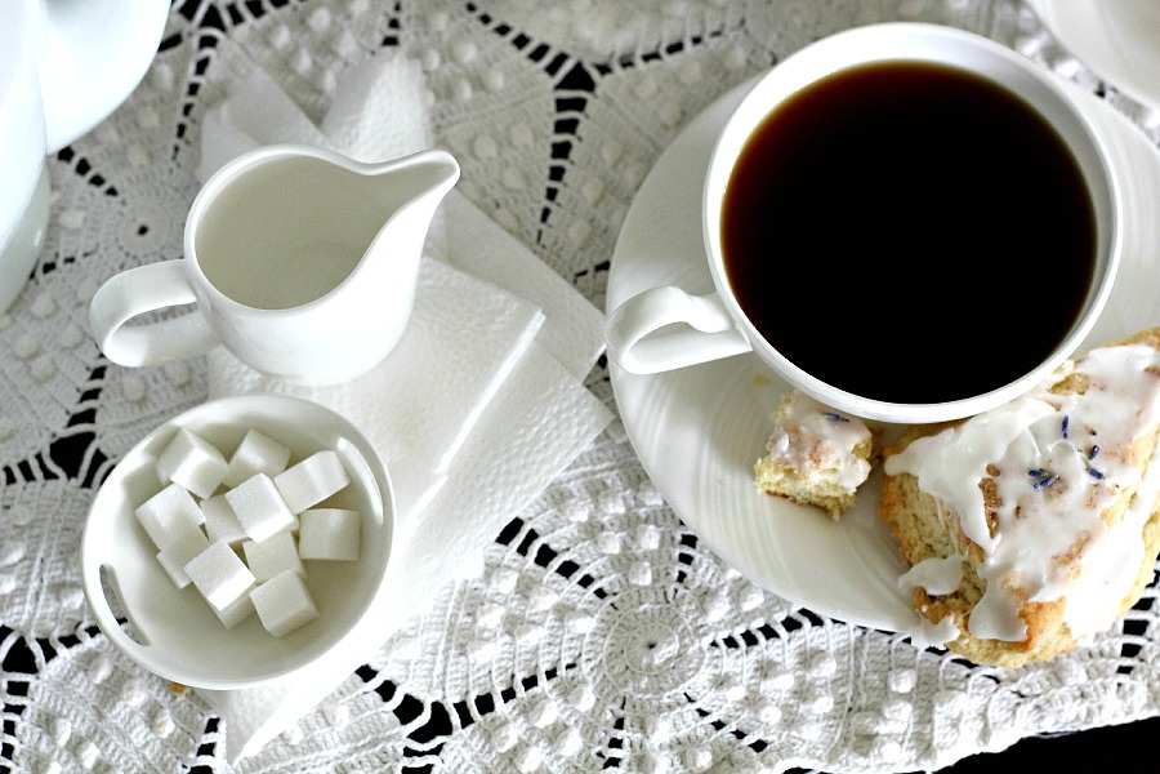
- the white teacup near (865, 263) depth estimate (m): 0.455
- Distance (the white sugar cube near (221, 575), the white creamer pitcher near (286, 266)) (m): 0.082
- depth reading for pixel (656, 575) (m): 0.483
